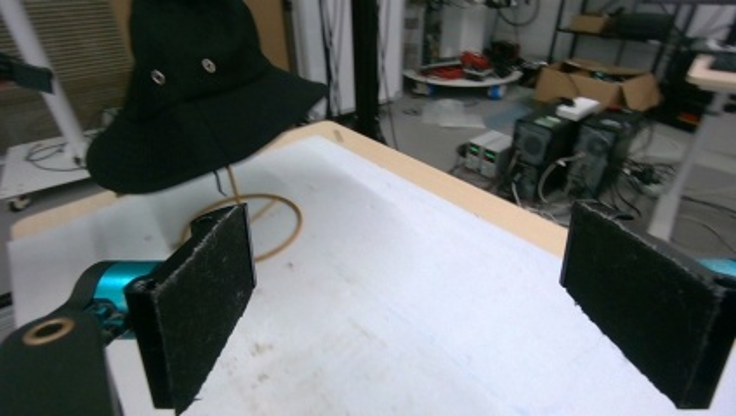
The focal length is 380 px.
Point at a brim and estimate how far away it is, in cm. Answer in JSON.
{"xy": [150, 153], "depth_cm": 31.7}
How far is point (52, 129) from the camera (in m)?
2.232
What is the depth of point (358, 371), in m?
0.333
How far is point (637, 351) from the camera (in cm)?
7.1
